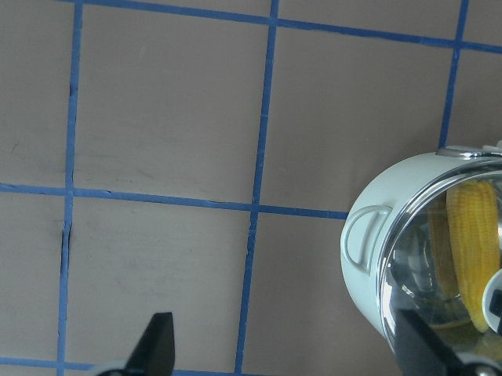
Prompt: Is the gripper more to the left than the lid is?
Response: Yes.

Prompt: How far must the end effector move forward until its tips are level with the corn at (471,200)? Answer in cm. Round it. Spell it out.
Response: Twenty-four centimetres.

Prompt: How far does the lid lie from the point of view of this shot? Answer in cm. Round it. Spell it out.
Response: Forty-five centimetres.

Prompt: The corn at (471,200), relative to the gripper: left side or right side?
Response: Right.

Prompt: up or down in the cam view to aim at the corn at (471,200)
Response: Up.

